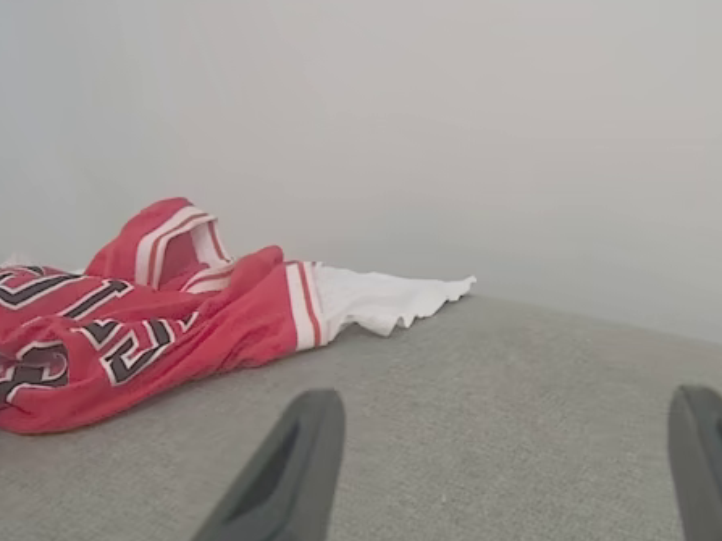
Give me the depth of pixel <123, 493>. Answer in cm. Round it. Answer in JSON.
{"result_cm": 38}
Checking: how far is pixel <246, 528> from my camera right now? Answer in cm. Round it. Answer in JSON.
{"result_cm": 9}
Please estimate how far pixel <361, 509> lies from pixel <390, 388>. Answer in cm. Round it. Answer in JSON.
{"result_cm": 9}
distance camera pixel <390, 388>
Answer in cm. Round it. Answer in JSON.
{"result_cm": 42}
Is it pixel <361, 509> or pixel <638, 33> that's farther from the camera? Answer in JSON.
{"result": "pixel <638, 33>"}
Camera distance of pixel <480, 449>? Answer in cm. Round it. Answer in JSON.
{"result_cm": 36}
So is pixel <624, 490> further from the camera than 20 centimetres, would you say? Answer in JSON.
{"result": true}
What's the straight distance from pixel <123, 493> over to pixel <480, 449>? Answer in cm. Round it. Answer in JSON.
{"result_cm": 16}
